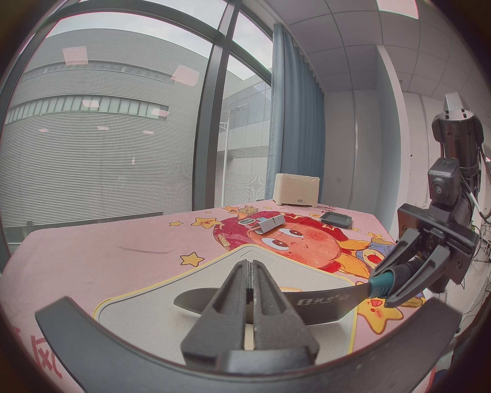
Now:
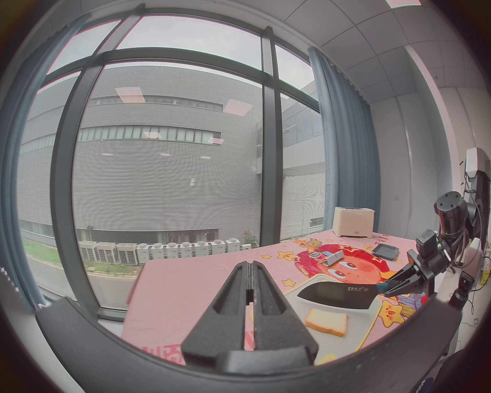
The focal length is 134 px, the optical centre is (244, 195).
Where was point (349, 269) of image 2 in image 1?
[294, 238]
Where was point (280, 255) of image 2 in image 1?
[197, 221]
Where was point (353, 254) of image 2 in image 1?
[297, 221]
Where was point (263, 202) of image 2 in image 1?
[194, 168]
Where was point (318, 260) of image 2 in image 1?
[250, 227]
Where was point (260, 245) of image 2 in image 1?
hidden
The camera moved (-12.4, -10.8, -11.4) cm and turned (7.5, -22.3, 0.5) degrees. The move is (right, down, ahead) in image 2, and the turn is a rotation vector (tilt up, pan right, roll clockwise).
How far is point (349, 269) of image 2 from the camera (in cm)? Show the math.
Same point in image 1: (294, 238)
Lens distortion: too large to triangulate
Depth ~ 33.0 cm
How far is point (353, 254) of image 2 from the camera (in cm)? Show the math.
Same point in image 1: (297, 221)
Lens distortion: too large to triangulate
Depth ~ 42.6 cm
